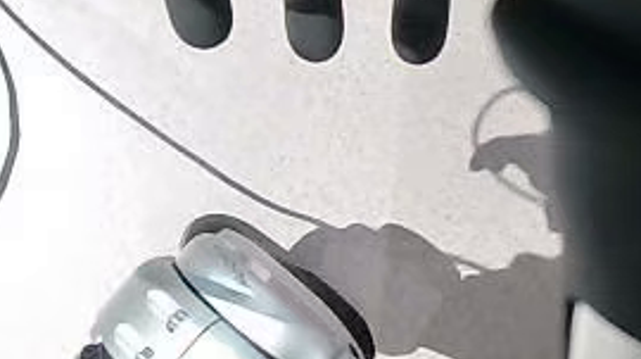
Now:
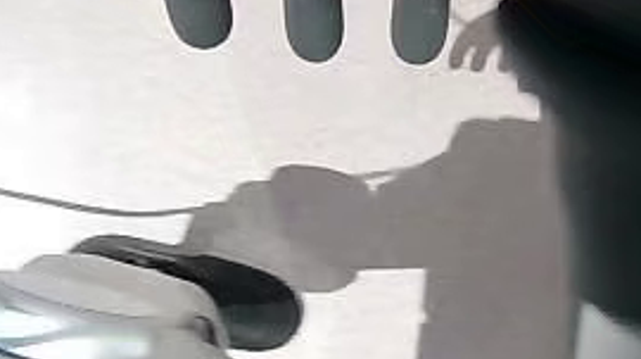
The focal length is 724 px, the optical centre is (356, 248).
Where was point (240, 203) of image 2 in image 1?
[360, 240]
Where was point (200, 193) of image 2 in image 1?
[325, 214]
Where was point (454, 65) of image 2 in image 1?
hidden
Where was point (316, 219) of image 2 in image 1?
[420, 283]
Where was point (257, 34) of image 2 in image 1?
[435, 100]
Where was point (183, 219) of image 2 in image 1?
[305, 235]
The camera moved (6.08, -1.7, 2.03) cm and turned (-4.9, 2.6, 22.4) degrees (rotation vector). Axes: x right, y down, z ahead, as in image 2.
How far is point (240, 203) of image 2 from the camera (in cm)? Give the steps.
Match in image 1: (360, 240)
Lens distortion: small
With the camera's turn undone = (360, 240) rotated by (4.9, -2.6, -22.4) degrees = (313, 185)
Disparity in x = 313 − 240 = 73 px
Pixels from centre = 313 − 356 = -43 px
Depth = (focal length × move right − pixels from centre × move ahead) / disparity = (724 × 6.08 − (-43) × 2.03) / 73 = (4401.92 − (-87.29)) / 73 = 4489.21 / 73 = 61.5 cm
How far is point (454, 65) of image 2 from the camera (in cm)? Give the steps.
Match in image 1: hidden, so can't triangulate
Estimated depth ≈ 66.3 cm
